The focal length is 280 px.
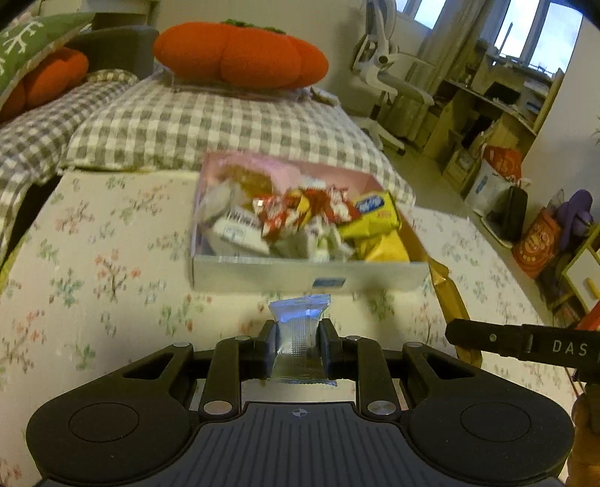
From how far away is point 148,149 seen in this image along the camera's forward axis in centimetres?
32.3

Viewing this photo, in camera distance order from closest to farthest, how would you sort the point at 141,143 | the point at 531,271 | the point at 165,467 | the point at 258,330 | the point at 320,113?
the point at 165,467 < the point at 258,330 < the point at 141,143 < the point at 320,113 < the point at 531,271

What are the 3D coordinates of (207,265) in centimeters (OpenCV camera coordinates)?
(-7.5, 0.5, 21.8)

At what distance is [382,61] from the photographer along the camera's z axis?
1.205 metres

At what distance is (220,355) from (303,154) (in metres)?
0.367

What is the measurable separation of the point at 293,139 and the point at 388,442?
16.24 inches

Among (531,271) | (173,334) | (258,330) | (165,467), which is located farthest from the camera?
(531,271)

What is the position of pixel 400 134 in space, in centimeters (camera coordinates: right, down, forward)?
(82.6, -103.5, 205.8)

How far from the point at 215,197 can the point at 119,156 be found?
198 mm

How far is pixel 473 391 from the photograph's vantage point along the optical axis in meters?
0.059

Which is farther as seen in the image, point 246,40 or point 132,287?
point 246,40

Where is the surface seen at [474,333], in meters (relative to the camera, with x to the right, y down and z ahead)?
(0.111, 0.047, 0.149)

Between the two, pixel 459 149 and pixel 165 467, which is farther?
pixel 459 149

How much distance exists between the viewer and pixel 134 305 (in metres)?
0.208

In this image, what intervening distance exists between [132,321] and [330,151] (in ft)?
1.182

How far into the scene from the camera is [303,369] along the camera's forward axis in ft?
0.420

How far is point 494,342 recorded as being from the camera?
5.28 inches

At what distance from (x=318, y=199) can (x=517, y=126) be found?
1.929 meters

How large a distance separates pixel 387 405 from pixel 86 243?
29.9 centimetres

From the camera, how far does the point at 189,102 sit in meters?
0.366

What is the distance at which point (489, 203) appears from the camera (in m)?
1.429

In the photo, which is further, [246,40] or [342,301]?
[246,40]

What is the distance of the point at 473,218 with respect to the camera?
4.837ft
